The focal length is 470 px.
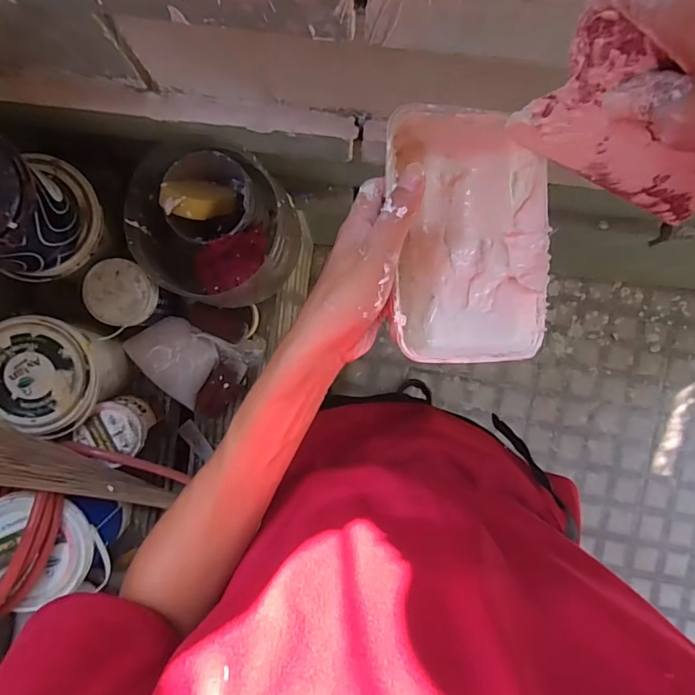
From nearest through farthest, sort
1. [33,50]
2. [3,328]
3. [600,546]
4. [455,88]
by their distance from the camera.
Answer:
[455,88] < [33,50] < [3,328] < [600,546]

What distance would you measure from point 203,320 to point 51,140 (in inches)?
15.84

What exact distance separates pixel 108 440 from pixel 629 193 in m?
0.769

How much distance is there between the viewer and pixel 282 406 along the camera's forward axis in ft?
0.998

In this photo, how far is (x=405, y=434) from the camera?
1.460 ft

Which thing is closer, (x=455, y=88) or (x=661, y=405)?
(x=455, y=88)

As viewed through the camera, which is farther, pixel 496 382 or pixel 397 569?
pixel 496 382

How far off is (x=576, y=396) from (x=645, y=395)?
21.9cm

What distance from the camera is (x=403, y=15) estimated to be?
15.74 inches

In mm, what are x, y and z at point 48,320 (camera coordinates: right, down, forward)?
(-455, -40, 713)

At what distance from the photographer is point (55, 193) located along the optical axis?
628mm

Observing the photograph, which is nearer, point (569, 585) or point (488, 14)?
point (569, 585)

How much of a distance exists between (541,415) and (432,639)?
133.5cm

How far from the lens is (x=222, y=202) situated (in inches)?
29.45

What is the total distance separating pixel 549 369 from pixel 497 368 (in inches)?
6.03

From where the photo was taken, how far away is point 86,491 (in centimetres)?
71.7

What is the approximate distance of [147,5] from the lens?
1.382 ft

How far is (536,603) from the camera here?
0.265 meters

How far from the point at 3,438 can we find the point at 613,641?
719 millimetres

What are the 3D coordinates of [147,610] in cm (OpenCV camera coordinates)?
(-12.6, 16.6, 29.6)

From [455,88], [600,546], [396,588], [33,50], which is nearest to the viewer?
[396,588]

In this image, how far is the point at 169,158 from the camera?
27.91 inches

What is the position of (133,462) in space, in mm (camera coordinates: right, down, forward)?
(-353, 190, 771)
